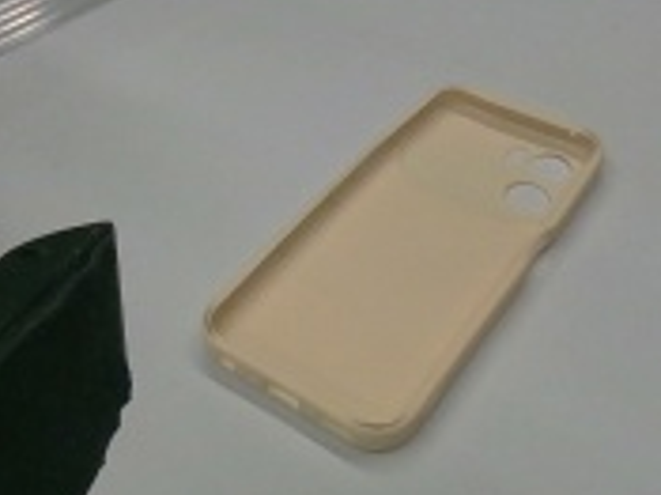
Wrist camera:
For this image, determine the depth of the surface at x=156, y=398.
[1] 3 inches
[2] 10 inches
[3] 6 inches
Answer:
[2]
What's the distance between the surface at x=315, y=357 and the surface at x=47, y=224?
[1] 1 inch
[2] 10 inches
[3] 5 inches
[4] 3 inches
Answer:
[3]
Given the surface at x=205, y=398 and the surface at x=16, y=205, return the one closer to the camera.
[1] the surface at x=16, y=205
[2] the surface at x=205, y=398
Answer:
[2]
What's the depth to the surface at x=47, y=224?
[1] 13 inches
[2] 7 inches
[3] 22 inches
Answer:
[1]
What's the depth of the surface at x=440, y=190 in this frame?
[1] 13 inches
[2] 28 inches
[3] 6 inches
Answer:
[1]
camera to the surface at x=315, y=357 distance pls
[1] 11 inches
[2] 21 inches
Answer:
[1]
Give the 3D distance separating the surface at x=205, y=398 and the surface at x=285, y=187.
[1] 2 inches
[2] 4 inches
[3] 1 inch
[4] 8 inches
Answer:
[2]
